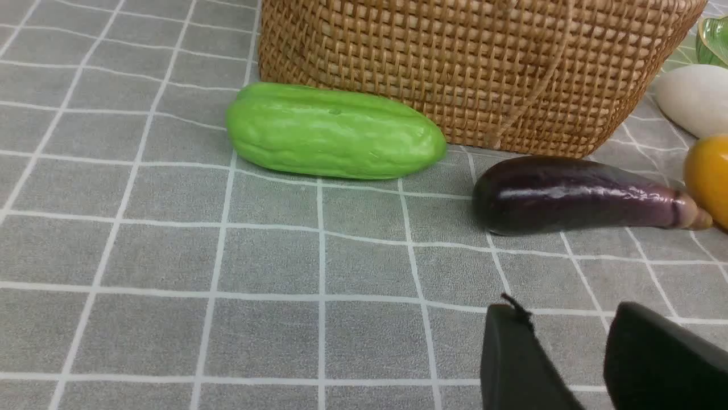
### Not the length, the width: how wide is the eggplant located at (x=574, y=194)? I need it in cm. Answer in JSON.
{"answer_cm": 3.9}

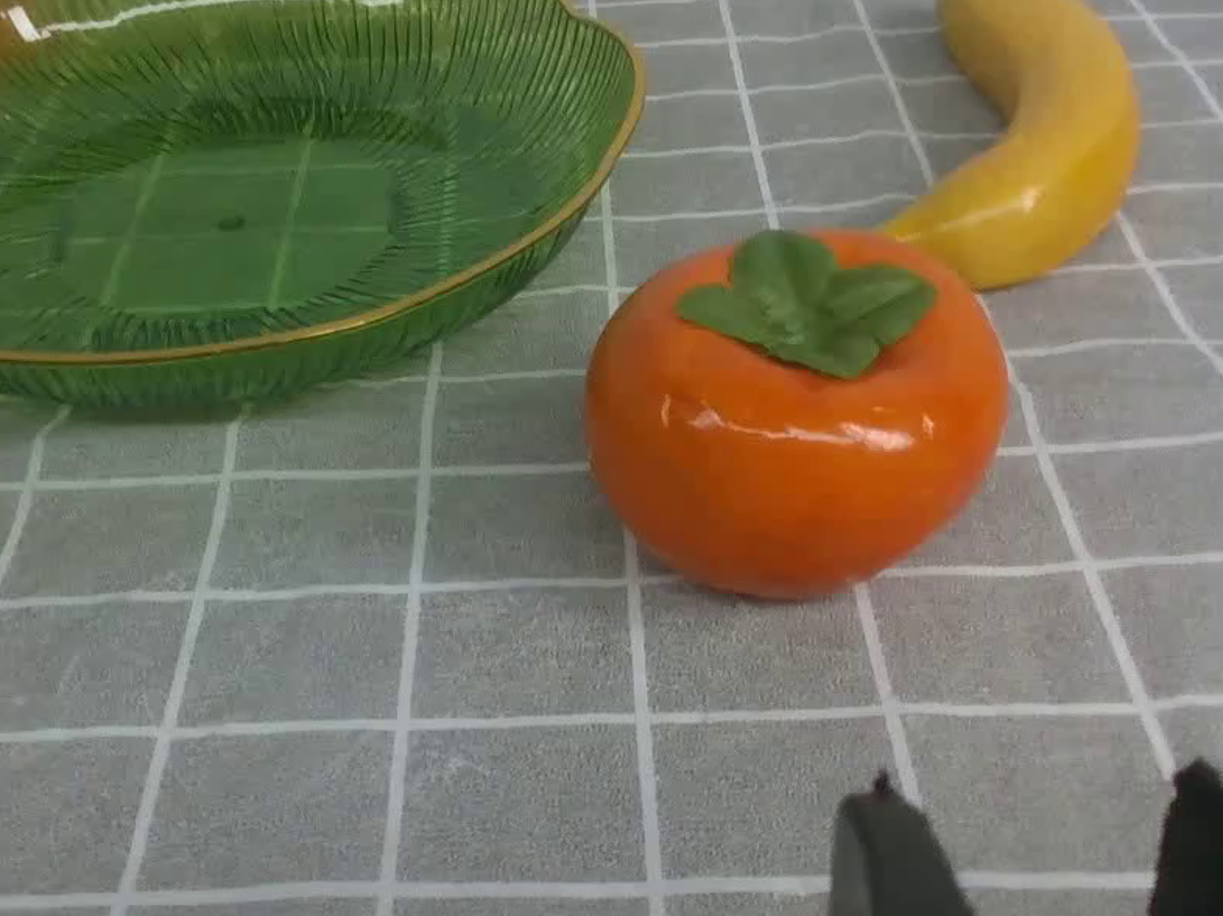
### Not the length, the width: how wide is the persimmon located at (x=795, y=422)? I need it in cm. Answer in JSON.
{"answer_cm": 7.8}

